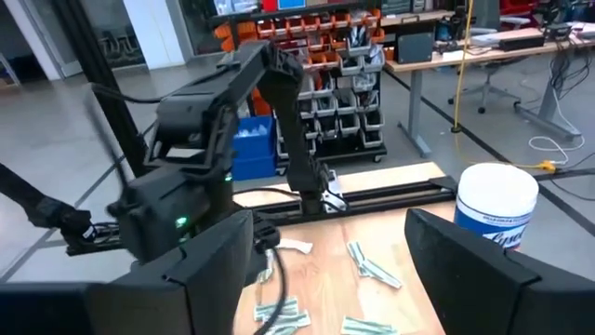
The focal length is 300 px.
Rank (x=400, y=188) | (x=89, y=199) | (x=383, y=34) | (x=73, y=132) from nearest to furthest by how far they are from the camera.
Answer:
1. (x=400, y=188)
2. (x=383, y=34)
3. (x=89, y=199)
4. (x=73, y=132)

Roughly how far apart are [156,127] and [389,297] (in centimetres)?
48.4

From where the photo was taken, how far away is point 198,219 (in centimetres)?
28.7

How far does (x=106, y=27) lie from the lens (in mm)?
5333

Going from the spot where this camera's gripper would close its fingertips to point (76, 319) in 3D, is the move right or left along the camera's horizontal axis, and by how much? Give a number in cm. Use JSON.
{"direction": "left", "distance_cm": 3.8}

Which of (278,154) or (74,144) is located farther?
(74,144)

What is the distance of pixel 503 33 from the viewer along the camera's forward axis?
2.260m

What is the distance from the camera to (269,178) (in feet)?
7.948

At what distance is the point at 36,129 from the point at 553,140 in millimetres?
5614

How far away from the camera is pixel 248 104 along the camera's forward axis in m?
2.669

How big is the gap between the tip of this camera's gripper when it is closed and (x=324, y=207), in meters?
0.662

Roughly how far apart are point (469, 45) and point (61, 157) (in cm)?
387.6

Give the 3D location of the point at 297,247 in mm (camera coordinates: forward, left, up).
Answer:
(684, 5, -178)

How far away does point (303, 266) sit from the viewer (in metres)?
0.642

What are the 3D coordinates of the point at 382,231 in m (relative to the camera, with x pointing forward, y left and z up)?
(0.698, -0.193, -0.143)

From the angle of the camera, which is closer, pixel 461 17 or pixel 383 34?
pixel 383 34

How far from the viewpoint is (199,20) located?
18.598 ft

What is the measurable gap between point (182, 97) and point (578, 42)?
104.96 inches

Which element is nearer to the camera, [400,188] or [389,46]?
[400,188]

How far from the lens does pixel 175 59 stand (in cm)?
564.6

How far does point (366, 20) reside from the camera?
197.3 cm

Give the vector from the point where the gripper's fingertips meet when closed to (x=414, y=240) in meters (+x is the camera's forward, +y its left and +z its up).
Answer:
(-0.010, -0.027, -0.005)

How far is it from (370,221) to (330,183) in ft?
0.566

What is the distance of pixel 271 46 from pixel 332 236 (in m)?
0.440

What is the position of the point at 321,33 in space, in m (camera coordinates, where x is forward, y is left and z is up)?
(2.055, -0.150, 0.927)

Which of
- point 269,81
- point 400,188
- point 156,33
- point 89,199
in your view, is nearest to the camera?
point 269,81

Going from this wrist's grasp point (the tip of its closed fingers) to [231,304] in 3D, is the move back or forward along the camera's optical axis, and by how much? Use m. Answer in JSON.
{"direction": "back", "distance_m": 0.024}
